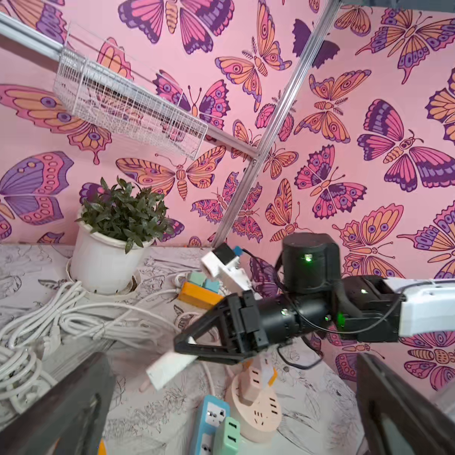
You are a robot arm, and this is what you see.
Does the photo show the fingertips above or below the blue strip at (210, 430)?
above
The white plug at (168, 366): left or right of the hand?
left
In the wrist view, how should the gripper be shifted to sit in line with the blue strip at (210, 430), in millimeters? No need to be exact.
38 mm to the left; 351 mm down
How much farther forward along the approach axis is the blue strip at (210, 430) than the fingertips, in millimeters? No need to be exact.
151 mm
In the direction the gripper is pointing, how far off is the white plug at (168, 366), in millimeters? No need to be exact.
130 mm
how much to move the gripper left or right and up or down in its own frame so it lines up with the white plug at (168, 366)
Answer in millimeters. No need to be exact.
77 mm to the left; 183 mm down
